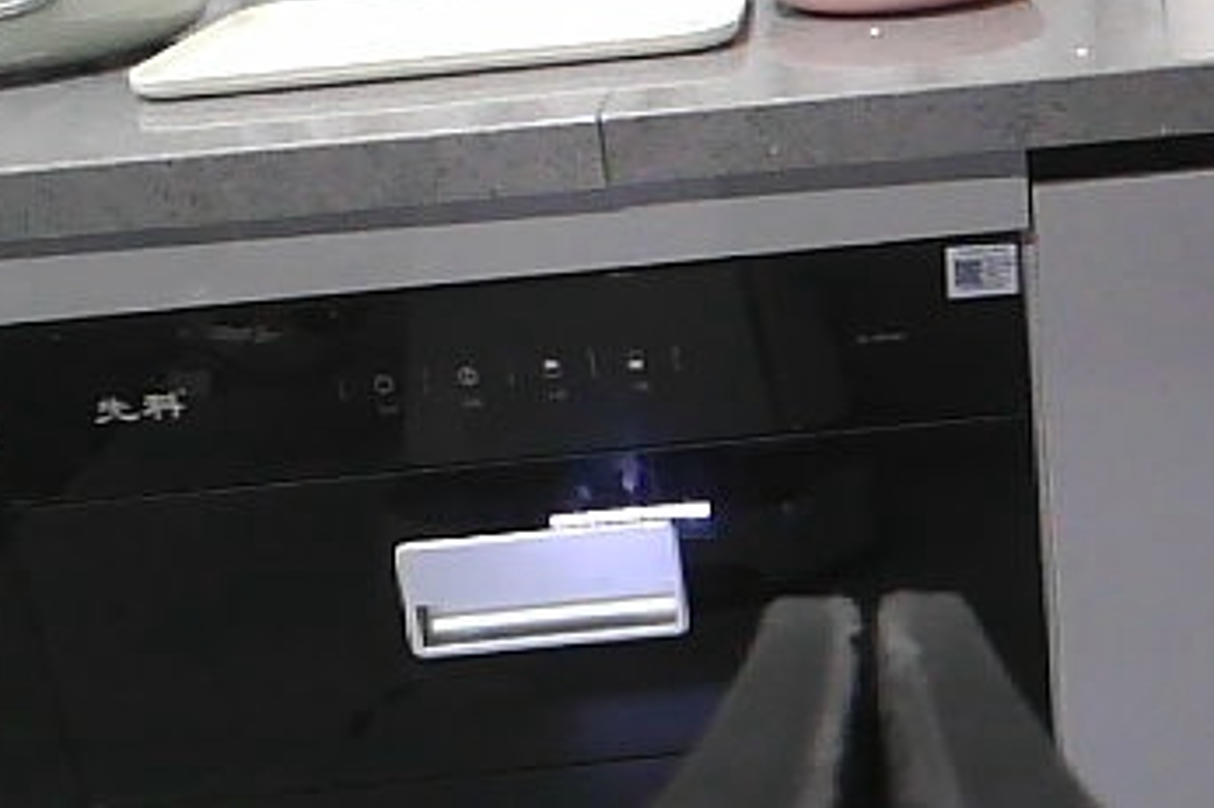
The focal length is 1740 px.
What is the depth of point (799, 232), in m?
0.959
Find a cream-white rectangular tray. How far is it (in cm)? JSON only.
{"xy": [641, 12], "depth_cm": 117.3}
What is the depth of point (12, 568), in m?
1.017
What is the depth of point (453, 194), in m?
0.933
